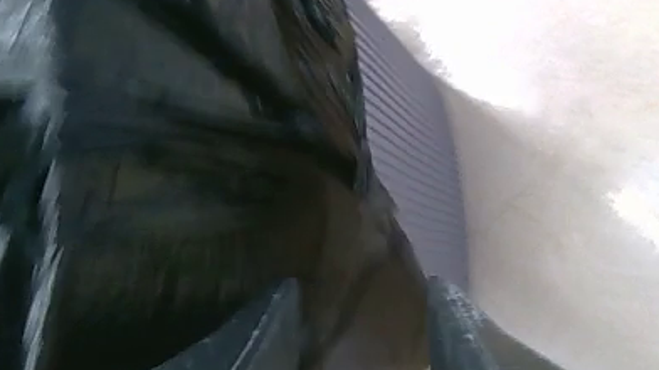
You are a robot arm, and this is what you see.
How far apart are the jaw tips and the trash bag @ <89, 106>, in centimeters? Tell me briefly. The gap from the gripper tips to the trash bag @ <89, 106> is around 6.9 cm.
